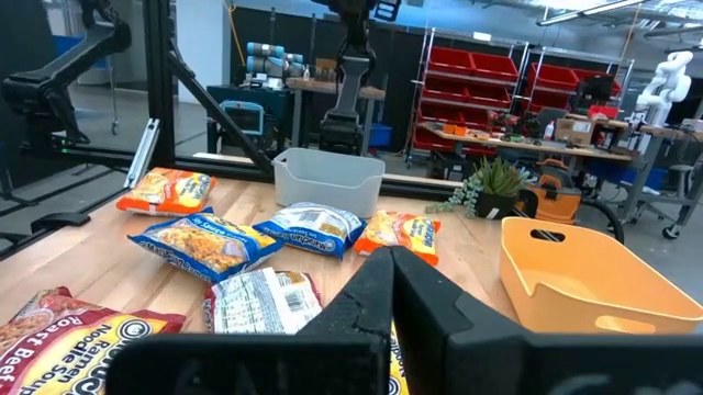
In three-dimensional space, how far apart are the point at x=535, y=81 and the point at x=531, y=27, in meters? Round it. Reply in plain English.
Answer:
The direct distance between the point at x=535, y=81 and the point at x=531, y=27 works out to 0.6 m.
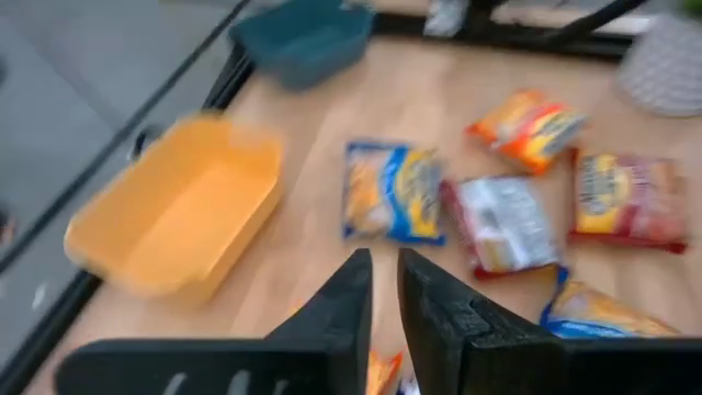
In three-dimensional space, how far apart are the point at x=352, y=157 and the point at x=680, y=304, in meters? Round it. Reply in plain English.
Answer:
The direct distance between the point at x=352, y=157 and the point at x=680, y=304 works out to 0.4 m.
